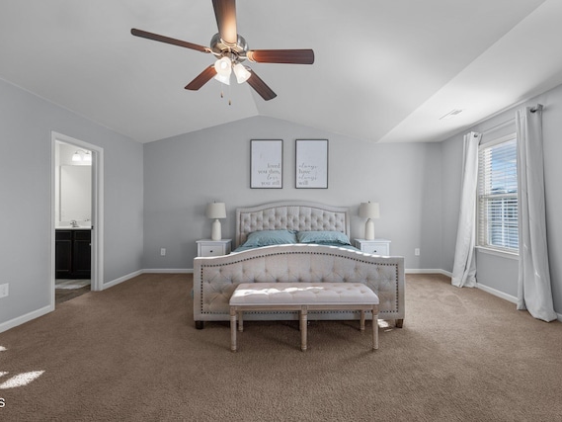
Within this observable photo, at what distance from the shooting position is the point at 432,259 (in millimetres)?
5039

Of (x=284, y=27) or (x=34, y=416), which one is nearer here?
(x=34, y=416)

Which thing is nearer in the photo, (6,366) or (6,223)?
(6,366)

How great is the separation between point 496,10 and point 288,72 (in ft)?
6.59

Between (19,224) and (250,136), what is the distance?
3.36 meters

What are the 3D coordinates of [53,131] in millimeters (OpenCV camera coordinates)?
(-2539, -886, 3326)

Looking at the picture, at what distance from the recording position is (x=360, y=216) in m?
4.96

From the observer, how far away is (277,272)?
2.71m

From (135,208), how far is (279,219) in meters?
2.44

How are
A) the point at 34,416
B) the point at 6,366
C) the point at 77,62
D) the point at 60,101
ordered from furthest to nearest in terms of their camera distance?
the point at 60,101, the point at 77,62, the point at 6,366, the point at 34,416

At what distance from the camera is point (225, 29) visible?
183cm

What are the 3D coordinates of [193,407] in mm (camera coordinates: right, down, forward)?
(-483, 1087, 1621)

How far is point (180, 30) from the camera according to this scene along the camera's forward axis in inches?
104

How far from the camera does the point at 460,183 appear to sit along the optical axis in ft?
14.6

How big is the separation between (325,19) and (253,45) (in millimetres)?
937

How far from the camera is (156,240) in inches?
205

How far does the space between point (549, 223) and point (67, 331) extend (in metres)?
4.82

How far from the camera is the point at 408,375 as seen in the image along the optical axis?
1.90 m

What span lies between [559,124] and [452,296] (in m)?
2.21

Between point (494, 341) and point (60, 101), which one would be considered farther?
point (60, 101)

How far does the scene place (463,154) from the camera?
168 inches

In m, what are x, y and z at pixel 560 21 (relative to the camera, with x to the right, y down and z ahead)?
(1.84, -1.25, 1.86)

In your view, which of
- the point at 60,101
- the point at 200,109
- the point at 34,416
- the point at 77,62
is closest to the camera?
the point at 34,416
